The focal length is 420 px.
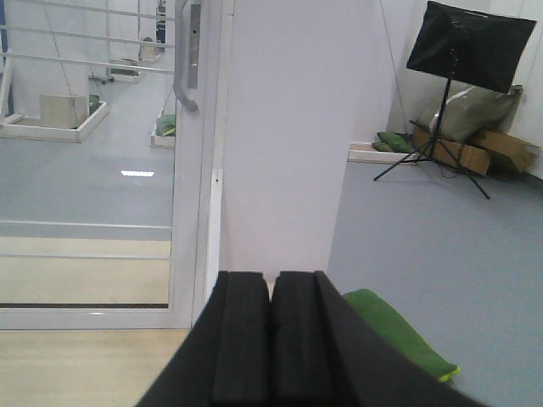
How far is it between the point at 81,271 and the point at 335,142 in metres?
0.89

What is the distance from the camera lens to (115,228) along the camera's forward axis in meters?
1.28

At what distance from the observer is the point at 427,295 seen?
6.074 ft

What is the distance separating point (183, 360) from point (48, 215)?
1322 mm

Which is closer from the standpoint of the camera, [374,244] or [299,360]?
[299,360]

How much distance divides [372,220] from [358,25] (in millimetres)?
1572

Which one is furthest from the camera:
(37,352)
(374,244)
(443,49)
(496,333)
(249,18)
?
(443,49)

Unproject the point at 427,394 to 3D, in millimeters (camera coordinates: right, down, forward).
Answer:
(24, 32, 67)

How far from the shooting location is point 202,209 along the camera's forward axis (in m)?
1.28

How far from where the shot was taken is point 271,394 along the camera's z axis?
0.08 meters

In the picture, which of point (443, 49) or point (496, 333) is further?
point (443, 49)

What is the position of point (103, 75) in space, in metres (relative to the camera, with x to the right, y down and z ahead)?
(-0.449, -0.306, 1.120)

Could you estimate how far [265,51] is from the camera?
3.797 ft

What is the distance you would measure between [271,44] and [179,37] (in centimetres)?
24.7

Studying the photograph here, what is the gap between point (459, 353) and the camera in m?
1.52

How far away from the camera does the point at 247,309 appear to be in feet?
0.32

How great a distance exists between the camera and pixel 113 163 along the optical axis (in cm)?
121.1

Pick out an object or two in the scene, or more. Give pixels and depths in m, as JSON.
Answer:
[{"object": "handle", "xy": [181, 64], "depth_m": 1.098}]
